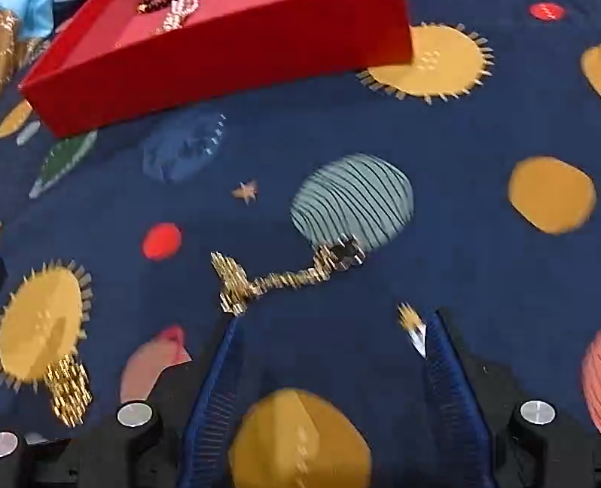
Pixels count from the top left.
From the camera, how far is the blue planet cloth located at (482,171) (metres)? I'd estimate 0.177 m.
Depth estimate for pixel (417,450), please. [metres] Depth: 0.129 m.
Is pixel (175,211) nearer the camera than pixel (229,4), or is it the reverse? The closer one is pixel (175,211).
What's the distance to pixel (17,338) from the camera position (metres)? Approximately 0.201 m.
